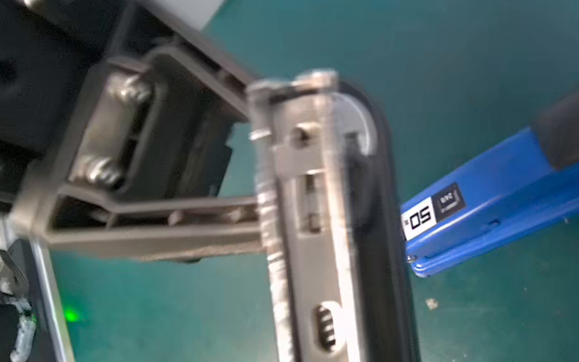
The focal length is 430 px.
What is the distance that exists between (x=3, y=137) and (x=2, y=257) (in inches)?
16.78

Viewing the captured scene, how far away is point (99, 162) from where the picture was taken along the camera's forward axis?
108mm

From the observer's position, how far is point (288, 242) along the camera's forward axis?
0.268 ft

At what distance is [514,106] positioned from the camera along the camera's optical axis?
0.230 meters

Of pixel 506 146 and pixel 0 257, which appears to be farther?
pixel 0 257

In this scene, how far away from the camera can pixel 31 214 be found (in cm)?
11.2

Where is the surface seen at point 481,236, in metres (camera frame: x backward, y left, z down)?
(-0.211, -0.100, 0.026)

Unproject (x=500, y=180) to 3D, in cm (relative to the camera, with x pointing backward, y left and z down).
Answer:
(-18.0, -9.4, 0.0)

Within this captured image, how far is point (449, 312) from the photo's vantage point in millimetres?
217

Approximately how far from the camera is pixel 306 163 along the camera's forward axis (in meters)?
0.083

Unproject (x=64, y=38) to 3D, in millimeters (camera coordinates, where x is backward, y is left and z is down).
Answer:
(-111, 52, -31)

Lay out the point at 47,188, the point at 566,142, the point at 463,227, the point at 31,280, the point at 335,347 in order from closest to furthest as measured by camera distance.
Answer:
the point at 335,347 → the point at 47,188 → the point at 566,142 → the point at 463,227 → the point at 31,280

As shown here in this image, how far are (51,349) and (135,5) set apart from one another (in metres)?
0.375

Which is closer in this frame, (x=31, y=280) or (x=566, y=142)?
(x=566, y=142)

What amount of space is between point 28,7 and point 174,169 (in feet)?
0.143

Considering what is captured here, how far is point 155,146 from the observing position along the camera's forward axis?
11.1 cm

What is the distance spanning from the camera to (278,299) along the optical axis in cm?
8.1

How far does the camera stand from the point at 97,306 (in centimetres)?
39.5

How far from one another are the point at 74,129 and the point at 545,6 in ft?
0.821

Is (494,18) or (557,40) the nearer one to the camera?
(557,40)

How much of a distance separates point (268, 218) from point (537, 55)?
0.219 metres

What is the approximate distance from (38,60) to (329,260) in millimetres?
81

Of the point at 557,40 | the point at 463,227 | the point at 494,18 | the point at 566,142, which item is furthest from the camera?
the point at 494,18
